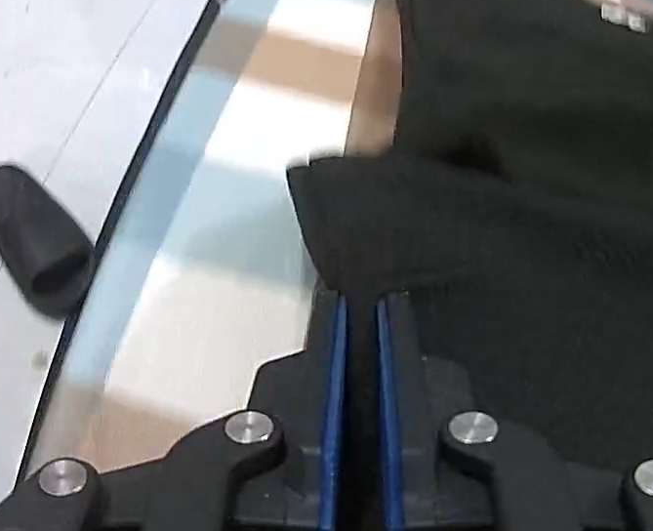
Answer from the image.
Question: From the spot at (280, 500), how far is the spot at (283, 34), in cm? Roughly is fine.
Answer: 39 cm

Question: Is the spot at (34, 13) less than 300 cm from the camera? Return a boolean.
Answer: True

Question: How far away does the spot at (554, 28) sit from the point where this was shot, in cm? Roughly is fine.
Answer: 48 cm

